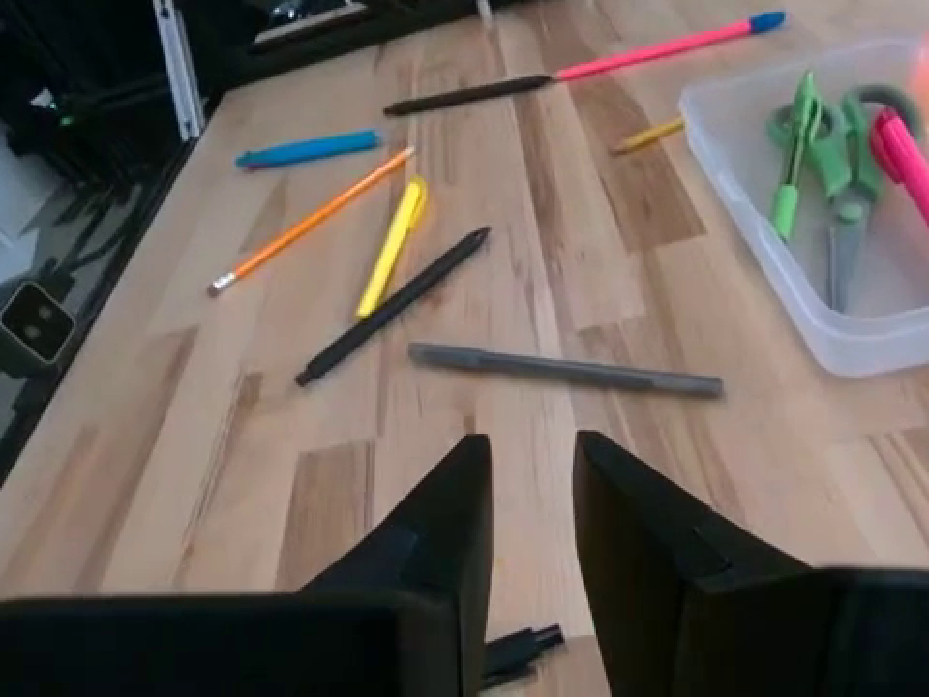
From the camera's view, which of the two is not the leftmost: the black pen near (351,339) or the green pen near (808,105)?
the green pen
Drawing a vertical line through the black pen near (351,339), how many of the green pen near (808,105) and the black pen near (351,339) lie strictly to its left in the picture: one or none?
none
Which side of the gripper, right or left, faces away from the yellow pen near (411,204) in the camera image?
right
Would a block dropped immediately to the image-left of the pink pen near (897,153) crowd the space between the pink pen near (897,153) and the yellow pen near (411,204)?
yes
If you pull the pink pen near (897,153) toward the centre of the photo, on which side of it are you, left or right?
left
